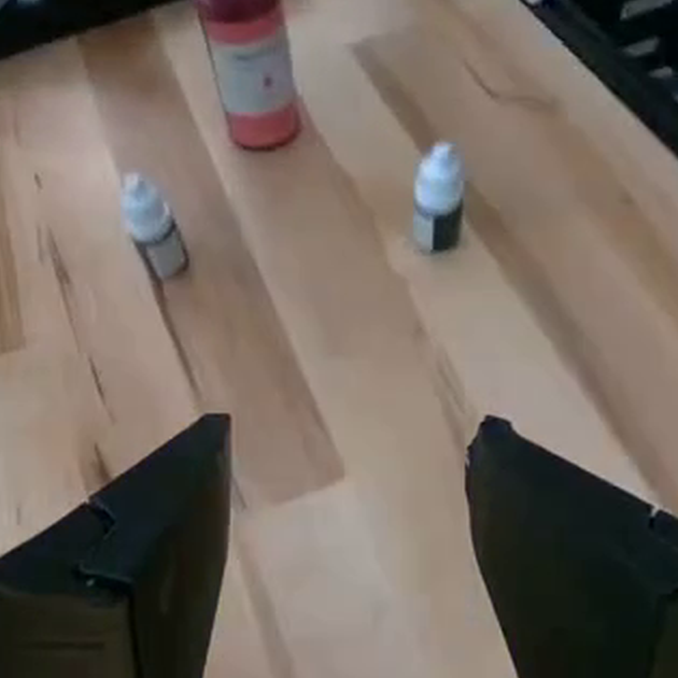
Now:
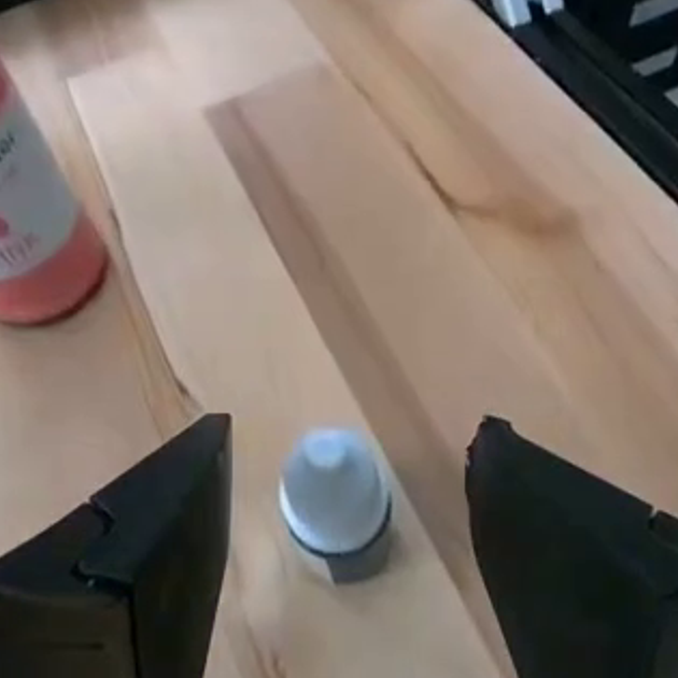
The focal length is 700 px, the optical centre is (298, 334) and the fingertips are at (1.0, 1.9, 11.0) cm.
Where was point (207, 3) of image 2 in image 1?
out of view
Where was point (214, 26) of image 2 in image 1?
[349, 1]
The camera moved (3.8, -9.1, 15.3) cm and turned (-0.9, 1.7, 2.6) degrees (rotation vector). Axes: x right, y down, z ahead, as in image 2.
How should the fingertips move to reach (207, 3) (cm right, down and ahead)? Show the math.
Same point in image 1: out of view, so can't triangulate
Depth ≈ 25.0 cm
Right of the camera = (x − centre x) × depth ÷ focal length = (207 − 298) × 25.0 ÷ 700 = -3.2 cm
Down from the camera = (y − centre y) × depth ÷ focal length = (3 − 334) × 25.0 ÷ 700 = -11.8 cm
Offset = (right, down, depth) − fingertips = (-3.2, -11.8, 25.0) − (1.0, 1.9, 11.0) = (-4.2, -13.7, 14.0) cm
Is that point where the fingertips would close? no
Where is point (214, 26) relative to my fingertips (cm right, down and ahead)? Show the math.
Same point in image 1: (349, 1)
Lens distortion: small
Corrected for the turn = (349, 1) rotated by (0.9, -1.7, -2.6) degrees = (313, -14)
Disparity in x = 313 − 214 = 99 px
Pixels from centre = 313 − 298 = 15 px
Depth = (focal length × move right − pixels from centre × move ahead) ÷ disparity = (700 × 3.8 − 15 × 15.3) ÷ 99 = (2660 − 229.5) ÷ 99 = 2430.5 ÷ 99 = 24.6 cm
Right of the camera = (x − centre x) × depth ÷ focal length = (214 − 298) × 24.6 ÷ 700 = -3.0 cm
Down from the camera = (y − centre y) × depth ÷ focal length = (26 − 334) × 24.6 ÷ 700 = -10.8 cm
Offset = (right, down, depth) − fingertips = (-3.0, -10.8, 24.6) − (1.0, 1.9, 11.0) = (-4.0, -12.7, 13.6) cm
Is that point where the fingertips would close? no
